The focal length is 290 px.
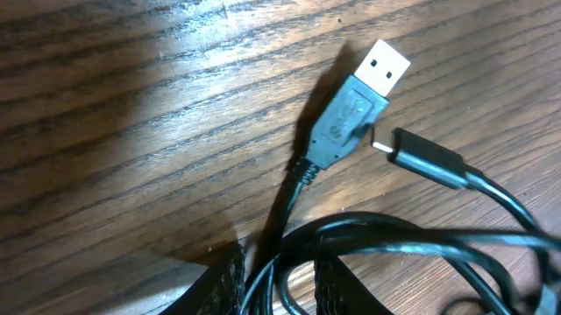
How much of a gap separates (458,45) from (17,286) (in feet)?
0.544

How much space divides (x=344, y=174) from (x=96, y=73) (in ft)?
0.277

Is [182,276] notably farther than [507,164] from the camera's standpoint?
No

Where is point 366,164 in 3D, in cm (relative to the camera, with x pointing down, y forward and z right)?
(0.2, 11.5, 3.4)

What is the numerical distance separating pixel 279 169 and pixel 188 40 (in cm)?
4.6

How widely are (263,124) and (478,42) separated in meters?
0.110

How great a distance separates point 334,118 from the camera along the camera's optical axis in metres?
0.089

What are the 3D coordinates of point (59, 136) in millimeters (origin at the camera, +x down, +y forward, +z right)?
(-5, 61, -48)

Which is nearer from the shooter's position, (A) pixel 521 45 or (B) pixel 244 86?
(B) pixel 244 86

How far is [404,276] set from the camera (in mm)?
166

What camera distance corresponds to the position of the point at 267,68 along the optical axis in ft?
0.262

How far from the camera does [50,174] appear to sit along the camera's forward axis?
6.2cm

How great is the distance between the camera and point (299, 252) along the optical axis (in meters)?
0.101

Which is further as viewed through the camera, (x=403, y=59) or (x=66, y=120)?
(x=403, y=59)

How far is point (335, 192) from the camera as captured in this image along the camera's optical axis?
0.111 metres

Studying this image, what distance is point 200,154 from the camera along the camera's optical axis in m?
0.078

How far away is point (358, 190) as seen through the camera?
0.118 m

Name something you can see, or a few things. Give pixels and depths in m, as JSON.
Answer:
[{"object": "USB plug", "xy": [358, 100], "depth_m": 0.087}, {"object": "smaller plug", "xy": [426, 157], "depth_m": 0.100}]
